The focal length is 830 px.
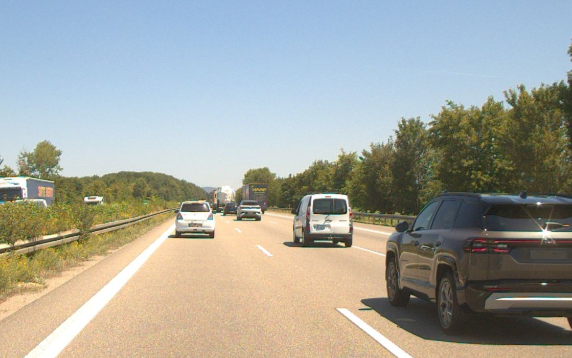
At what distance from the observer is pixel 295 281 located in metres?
16.2

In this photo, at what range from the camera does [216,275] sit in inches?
675

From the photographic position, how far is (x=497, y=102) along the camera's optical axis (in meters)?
56.4

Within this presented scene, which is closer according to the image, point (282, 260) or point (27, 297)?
point (27, 297)

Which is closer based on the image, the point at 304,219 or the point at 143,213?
the point at 304,219

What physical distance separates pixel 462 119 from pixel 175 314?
156 feet

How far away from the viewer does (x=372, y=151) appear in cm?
8015

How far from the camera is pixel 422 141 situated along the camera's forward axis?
6874cm

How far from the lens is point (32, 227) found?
16662 mm

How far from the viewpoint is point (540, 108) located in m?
45.3

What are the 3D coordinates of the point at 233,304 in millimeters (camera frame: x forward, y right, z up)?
(12422, -790, -1804)

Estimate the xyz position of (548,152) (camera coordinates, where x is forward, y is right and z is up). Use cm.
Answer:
(4596, 1418, 138)

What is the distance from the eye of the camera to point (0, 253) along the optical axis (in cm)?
1466

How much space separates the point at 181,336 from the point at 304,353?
1557 mm

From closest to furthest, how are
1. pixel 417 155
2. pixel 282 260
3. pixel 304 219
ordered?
pixel 282 260
pixel 304 219
pixel 417 155

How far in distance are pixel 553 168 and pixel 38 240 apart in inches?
1325

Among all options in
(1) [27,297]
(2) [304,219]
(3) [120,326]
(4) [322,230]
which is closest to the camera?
(3) [120,326]

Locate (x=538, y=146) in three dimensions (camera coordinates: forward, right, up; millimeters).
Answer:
(45377, 13418, 1660)

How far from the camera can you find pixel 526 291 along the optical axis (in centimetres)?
832

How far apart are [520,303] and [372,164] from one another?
7071cm

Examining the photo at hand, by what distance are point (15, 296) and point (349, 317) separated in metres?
5.55

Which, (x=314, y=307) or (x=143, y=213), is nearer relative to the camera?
(x=314, y=307)

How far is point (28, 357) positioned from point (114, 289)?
6252 mm
